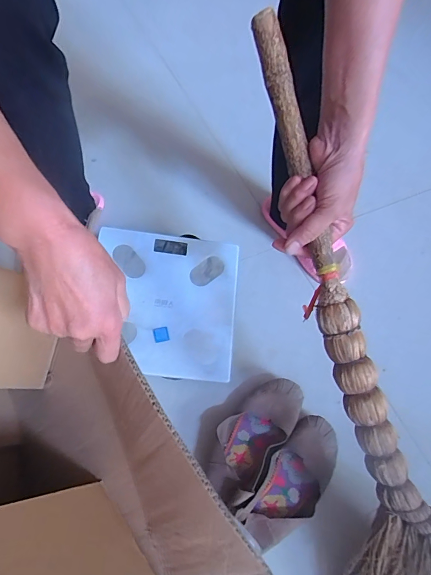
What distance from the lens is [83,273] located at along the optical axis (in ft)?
0.942

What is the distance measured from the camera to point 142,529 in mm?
371

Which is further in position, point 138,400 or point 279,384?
point 279,384

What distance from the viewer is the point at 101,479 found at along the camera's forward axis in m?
0.413

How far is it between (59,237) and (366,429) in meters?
0.383

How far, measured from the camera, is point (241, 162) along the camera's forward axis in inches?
36.01

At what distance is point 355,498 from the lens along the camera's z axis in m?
0.448

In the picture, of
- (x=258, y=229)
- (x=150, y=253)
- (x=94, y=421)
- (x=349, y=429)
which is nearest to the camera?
(x=94, y=421)

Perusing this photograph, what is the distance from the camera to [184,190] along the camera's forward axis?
0.874 meters

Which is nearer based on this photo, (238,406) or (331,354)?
(331,354)

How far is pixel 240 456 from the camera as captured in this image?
1.721ft

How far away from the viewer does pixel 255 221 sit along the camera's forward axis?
0.800 m

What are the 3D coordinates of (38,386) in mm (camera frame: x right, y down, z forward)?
(-273, 157, 509)

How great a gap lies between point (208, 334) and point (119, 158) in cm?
54.1

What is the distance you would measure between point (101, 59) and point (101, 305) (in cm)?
99.6

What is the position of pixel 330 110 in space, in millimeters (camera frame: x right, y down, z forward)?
(115, -171, 386)

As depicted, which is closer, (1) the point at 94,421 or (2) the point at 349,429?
(1) the point at 94,421

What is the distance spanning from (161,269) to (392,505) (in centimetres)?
49.7

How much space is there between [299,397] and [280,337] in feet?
0.416

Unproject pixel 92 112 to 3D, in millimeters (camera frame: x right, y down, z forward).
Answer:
(-318, -432, 967)

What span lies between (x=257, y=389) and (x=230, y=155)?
61.1 centimetres

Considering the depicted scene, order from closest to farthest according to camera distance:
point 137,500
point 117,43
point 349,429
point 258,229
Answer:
point 137,500 → point 349,429 → point 258,229 → point 117,43

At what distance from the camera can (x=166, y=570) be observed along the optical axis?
335 millimetres
